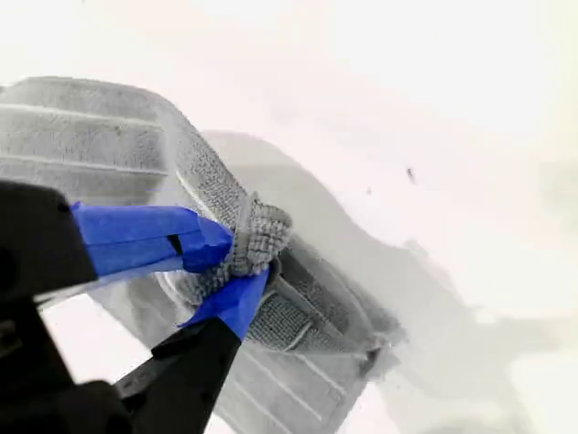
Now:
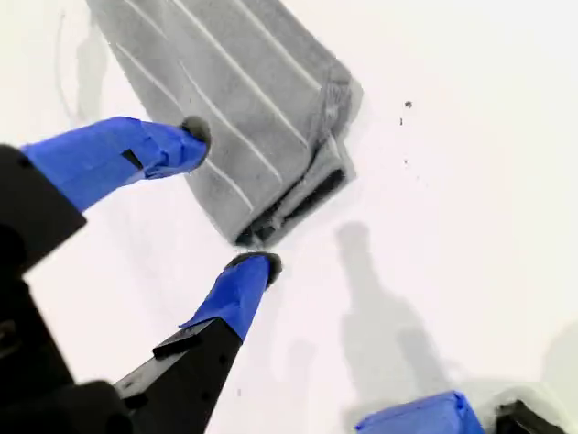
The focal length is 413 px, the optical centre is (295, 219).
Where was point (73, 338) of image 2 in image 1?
out of view
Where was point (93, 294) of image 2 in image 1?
out of view
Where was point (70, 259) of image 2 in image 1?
out of view
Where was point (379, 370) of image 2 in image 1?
out of view
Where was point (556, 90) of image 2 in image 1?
[474, 288]
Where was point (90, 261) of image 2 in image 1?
out of view
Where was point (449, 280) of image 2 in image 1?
out of view
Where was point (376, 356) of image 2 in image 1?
out of view
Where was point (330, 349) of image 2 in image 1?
out of view
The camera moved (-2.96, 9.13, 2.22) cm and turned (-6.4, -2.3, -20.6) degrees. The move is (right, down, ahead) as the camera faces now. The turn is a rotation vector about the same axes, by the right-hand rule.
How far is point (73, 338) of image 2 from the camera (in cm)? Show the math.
In image 1: out of view, so can't triangulate
Estimated depth ≈ 37.3 cm
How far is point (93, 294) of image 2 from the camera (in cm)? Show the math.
In image 1: out of view, so can't triangulate
Estimated depth ≈ 35.3 cm
